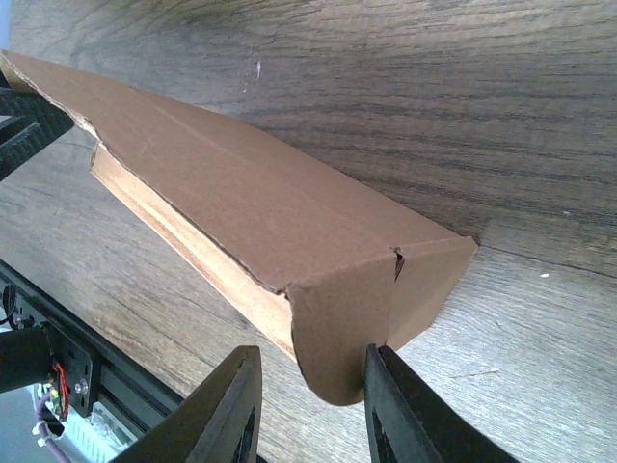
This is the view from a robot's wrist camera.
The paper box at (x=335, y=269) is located 3 cm from the end effector's fingertips.
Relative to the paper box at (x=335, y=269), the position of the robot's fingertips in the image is lower.
